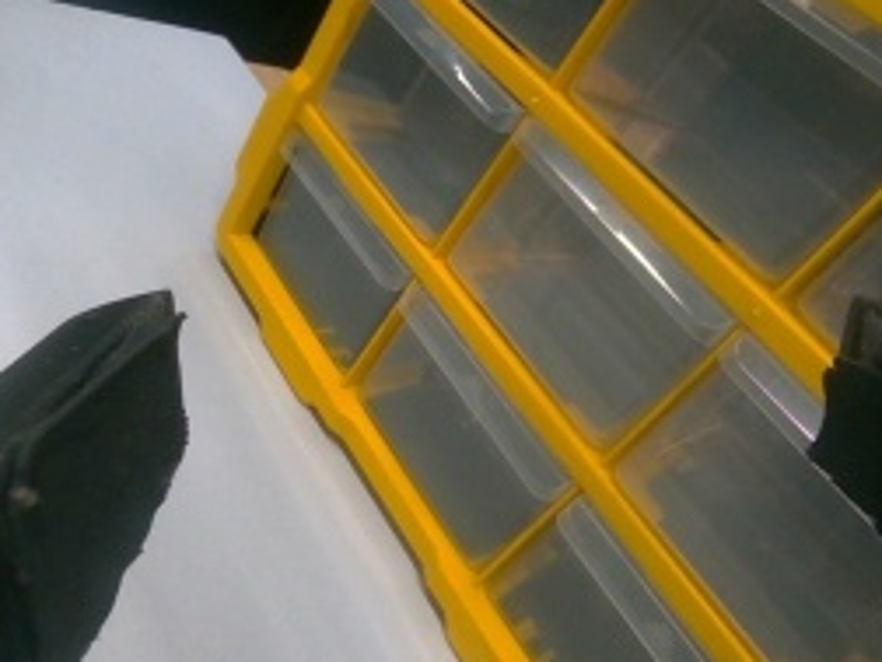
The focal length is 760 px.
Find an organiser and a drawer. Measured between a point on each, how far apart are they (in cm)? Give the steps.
Organiser: at (474, 457), depth ≈ 35.1 cm
Drawer: at (600, 306), depth ≈ 30.3 cm
Difference across the image ≈ 8.5 cm
Depth difference = 35.1 - 30.3 = 4.8 cm
Total distance = sqrt(difference across the image^2 + depth difference^2) = sqrt(8.5^2 + 4.8^2) = 9.8 cm
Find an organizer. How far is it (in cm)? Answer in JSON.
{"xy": [666, 124], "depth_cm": 28.2}
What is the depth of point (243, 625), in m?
0.309
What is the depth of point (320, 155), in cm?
40.5
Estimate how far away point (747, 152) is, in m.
0.263
